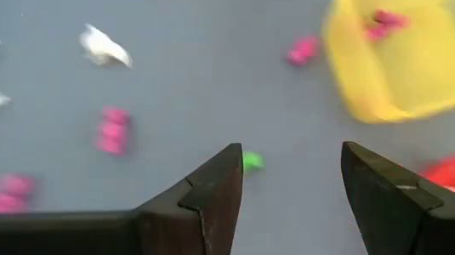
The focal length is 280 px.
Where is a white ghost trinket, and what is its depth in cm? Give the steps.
Position in the image: (106, 51)
Edges: (94, 62), (112, 40)
Apparent span = sqrt((112 - 94)^2 + (62 - 40)^2) = 28 px
Actual span: about 2.3 cm
Depth = focal length * actual span / apparent span = 280 * 2.3 / 28 = 23.0 cm
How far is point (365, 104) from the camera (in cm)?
23.1
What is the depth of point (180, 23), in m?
0.25
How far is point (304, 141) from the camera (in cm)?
24.9
